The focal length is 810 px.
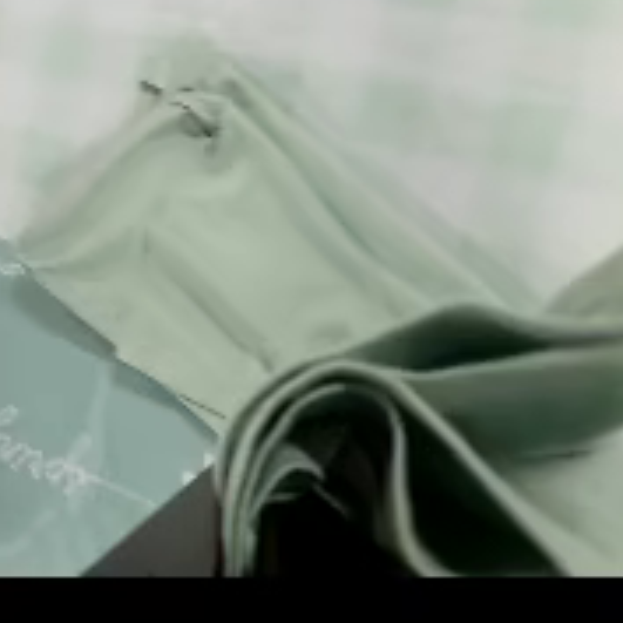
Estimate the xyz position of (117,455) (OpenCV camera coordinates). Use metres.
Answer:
(-0.130, 0.097, 0.530)

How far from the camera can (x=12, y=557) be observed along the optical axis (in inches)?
21.89

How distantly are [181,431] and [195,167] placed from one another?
0.17m

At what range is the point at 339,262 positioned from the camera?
1.578 feet

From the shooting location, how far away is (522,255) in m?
0.45

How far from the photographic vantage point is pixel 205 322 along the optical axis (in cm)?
50.9

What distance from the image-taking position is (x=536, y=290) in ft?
1.46

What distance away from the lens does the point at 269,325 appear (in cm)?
49.0

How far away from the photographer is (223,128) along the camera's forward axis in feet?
1.66

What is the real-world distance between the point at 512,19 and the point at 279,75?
0.445ft

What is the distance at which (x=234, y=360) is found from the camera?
499 millimetres

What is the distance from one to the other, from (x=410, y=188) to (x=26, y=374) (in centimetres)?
29.7

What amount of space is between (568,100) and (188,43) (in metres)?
0.24

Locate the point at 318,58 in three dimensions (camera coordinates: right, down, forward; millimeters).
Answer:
(4, -152, 489)

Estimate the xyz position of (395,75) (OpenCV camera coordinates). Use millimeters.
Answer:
(48, -136, 473)

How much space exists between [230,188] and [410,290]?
13.3 cm

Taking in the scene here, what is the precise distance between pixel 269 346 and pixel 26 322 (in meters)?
0.19

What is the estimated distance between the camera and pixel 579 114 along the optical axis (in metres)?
0.44
